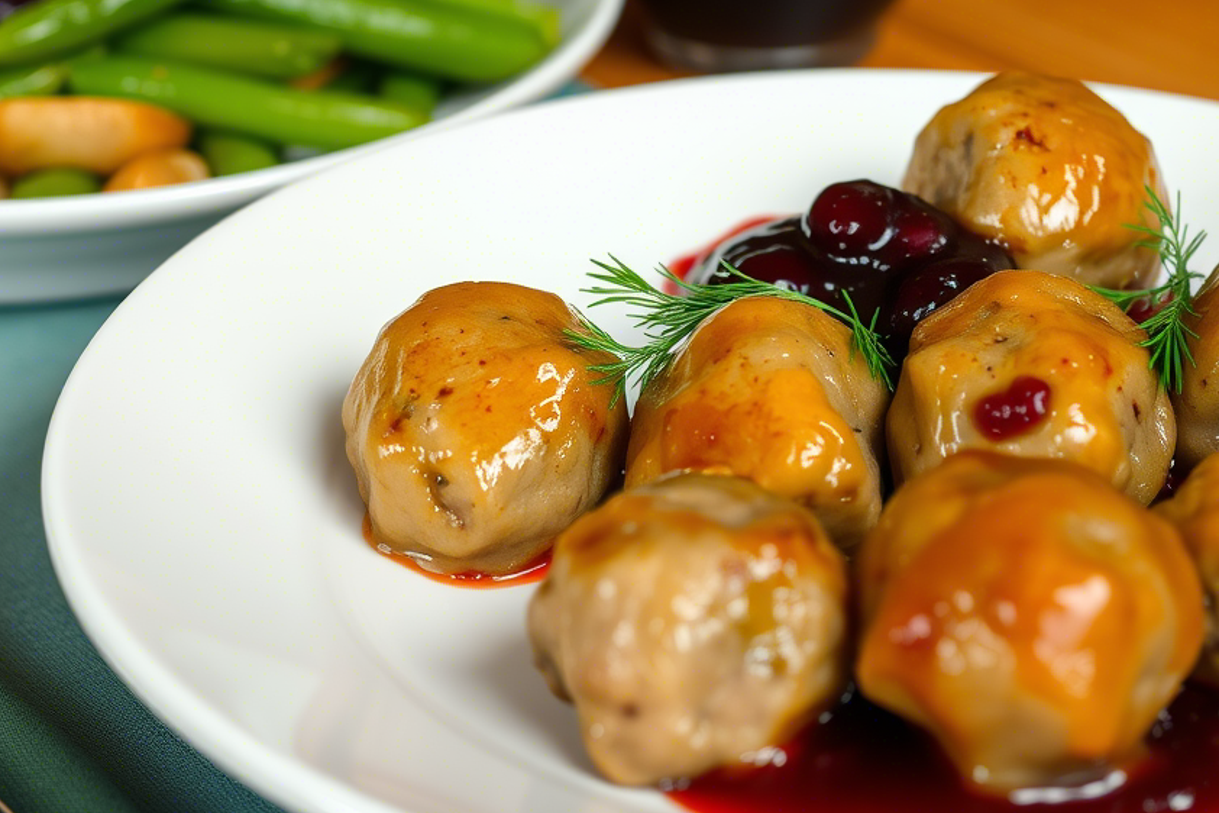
The meatball at (x=1025, y=619) — how wide is it in reality? No need to be exact. About 41 mm
Work out how far the dill sprig at (x=692, y=315) is from the camera's viewpoint. No need to be exact. About 381 mm
At what distance from the camera does the meatball at (x=1025, y=619) appear? No need to be exact. About 307 mm
